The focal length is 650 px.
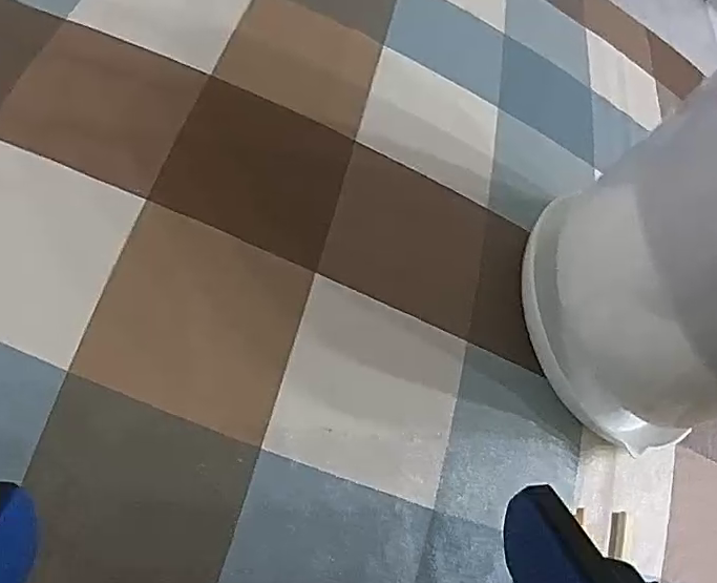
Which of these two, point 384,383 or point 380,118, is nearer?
point 384,383

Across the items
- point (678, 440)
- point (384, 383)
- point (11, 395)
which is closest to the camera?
point (11, 395)

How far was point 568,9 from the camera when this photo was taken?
0.381 metres

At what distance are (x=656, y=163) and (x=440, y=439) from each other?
11.9 centimetres

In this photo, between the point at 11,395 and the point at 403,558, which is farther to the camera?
the point at 403,558

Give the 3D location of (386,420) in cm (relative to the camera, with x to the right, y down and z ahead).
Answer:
(1.0, 4.3, 21.3)

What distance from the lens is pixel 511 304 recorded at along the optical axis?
0.843 ft

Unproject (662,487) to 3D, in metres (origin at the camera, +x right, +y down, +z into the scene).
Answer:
(0.140, 0.085, 0.261)

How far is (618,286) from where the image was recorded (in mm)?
205

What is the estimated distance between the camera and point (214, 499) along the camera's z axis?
17.9 centimetres

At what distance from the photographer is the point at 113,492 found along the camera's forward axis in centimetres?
16.7

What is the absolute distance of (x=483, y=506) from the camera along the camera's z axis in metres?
0.217

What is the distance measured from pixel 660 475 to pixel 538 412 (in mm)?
79

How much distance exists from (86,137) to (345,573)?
16.8 cm

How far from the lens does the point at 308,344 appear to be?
0.211 metres

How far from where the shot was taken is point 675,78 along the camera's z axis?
1.365 ft

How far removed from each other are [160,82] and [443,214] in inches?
4.78

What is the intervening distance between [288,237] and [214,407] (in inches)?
2.59

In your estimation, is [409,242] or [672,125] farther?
[409,242]

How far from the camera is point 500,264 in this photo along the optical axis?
10.34 inches

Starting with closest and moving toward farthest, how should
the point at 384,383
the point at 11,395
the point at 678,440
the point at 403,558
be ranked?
the point at 11,395 < the point at 403,558 < the point at 384,383 < the point at 678,440

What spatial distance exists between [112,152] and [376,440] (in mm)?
131

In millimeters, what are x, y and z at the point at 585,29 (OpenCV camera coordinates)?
(151, -169, 379)
